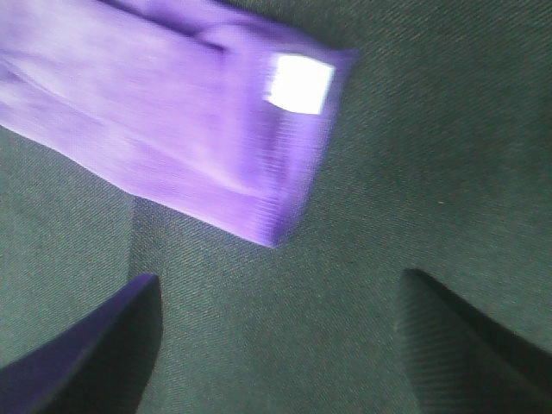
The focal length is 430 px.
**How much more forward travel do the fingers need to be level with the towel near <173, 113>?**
5.2 inches ahead.

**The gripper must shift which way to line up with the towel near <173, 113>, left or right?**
Should be left.

